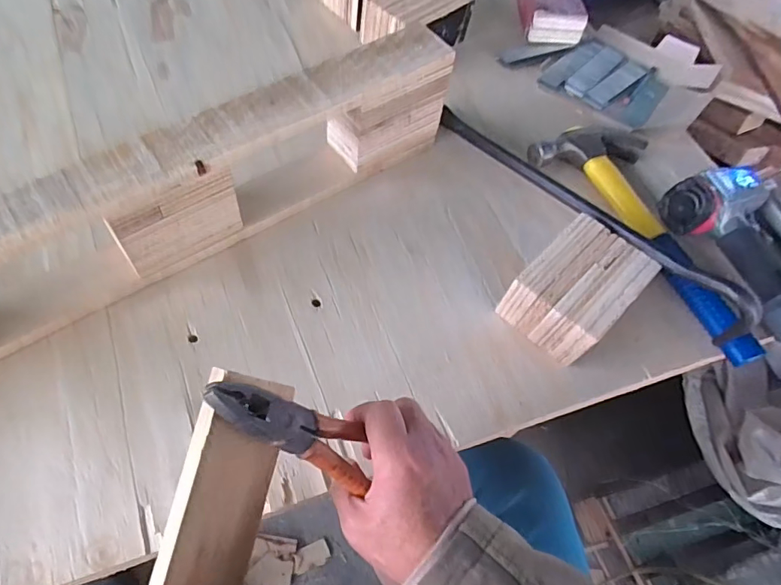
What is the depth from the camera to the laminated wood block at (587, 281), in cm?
50.2
